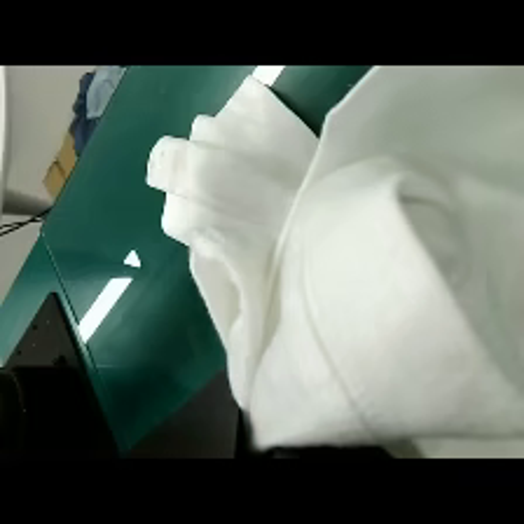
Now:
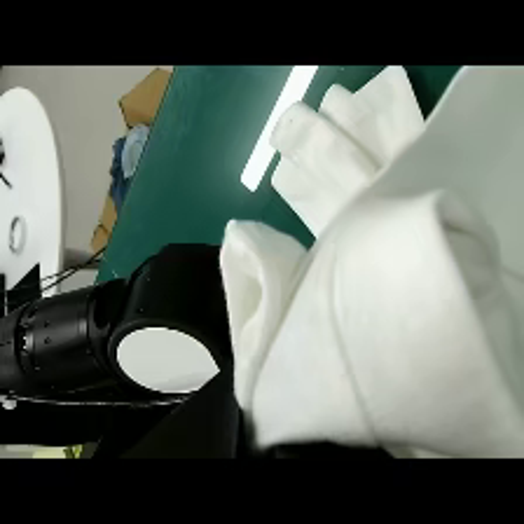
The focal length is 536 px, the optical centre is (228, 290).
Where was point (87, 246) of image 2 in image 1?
[39, 186]
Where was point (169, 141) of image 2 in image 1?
[131, 120]
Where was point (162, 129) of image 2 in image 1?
[125, 103]
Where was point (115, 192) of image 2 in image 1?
[77, 131]
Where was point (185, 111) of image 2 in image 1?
[155, 88]
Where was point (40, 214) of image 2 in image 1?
out of view
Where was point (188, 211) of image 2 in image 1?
[142, 212]
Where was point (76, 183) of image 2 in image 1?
[34, 113]
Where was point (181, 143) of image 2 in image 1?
[145, 127]
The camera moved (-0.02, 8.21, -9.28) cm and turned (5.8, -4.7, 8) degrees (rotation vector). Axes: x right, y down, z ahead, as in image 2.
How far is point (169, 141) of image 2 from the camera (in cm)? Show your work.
Match in image 1: (131, 120)
Lens distortion: small
Corrected for the turn = (131, 120) rotated by (-5.8, 4.7, -8) degrees = (160, 191)
Parallax in y = 191 − 141 = 50 px
Pixels from centre = 191 − 290 = -99 px
Depth = (focal length × move down − pixels from centre × move ahead) ÷ parallax = (536 × 8.21 − (-99) × (-9.28)) ÷ 50 = (4400.56 − 918.72) ÷ 50 = 3481.84 ÷ 50 = 69.6 cm
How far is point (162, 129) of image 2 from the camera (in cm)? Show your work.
Match in image 1: (125, 103)
Lens distortion: small
Corrected for the turn = (125, 103) rotated by (-5.8, 4.7, -8) degrees = (152, 176)
Parallax in y = 176 − 129 = 47 px
Pixels from centre = 176 − 290 = -114 px
Depth = (focal length × move down − pixels from centre × move ahead) ÷ parallax = (536 × 8.21 − (-114) × (-9.28)) ÷ 47 = (4400.56 − 1057.92) ÷ 47 = 3342.64 ÷ 47 = 71.1 cm
